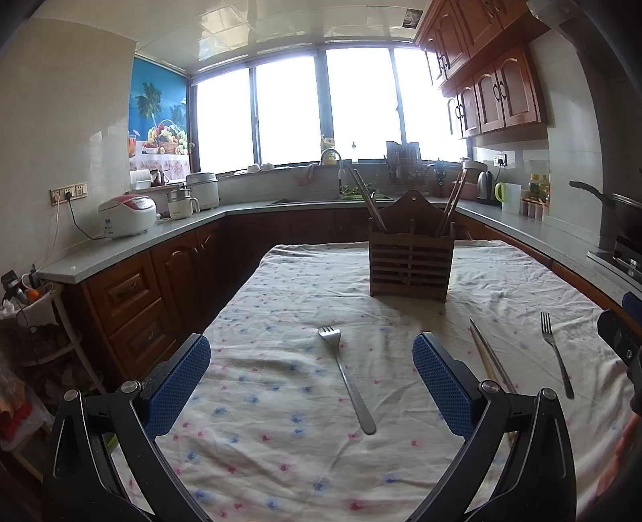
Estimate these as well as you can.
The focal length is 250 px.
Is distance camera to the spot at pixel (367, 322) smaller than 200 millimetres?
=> no
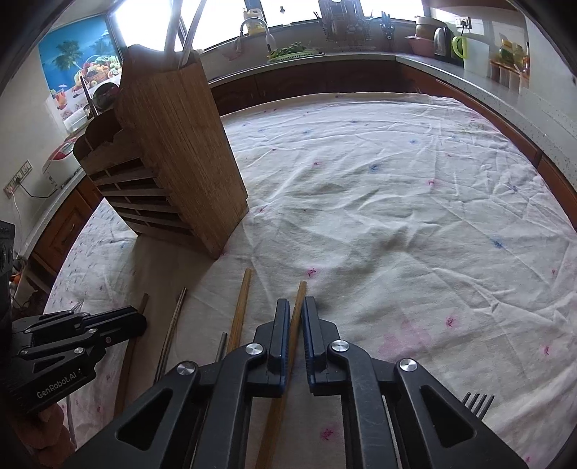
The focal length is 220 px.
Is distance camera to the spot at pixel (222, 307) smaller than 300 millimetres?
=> yes
